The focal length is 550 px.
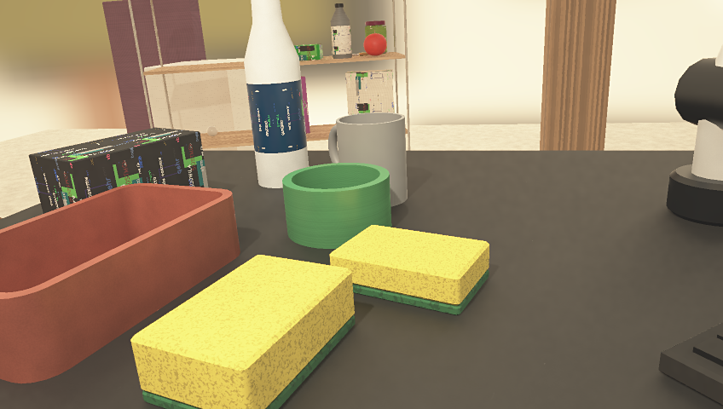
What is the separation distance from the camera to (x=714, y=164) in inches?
17.44

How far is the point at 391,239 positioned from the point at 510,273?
0.281ft

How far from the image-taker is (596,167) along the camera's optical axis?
24.65 inches

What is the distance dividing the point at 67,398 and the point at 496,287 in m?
0.257

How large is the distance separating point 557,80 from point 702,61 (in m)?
1.667

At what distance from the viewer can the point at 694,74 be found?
0.449m

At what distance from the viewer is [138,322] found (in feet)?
1.145

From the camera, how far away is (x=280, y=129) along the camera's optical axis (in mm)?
600

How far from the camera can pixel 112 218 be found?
0.460 meters

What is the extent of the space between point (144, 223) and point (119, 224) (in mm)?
21

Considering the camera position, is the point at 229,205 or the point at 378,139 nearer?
the point at 229,205

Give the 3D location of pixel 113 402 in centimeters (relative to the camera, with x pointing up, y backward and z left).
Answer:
(-9.8, -27.5, 12.3)

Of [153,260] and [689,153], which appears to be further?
[689,153]

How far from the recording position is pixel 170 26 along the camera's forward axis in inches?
105.86

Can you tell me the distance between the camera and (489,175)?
2.039 feet

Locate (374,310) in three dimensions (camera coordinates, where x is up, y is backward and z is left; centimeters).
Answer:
(-6.7, -34.7, -0.8)

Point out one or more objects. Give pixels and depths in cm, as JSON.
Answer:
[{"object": "sponge", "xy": [415, 267], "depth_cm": 34.2}, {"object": "mug", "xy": [373, 146], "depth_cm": 51.4}]

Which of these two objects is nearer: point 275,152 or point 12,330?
point 12,330
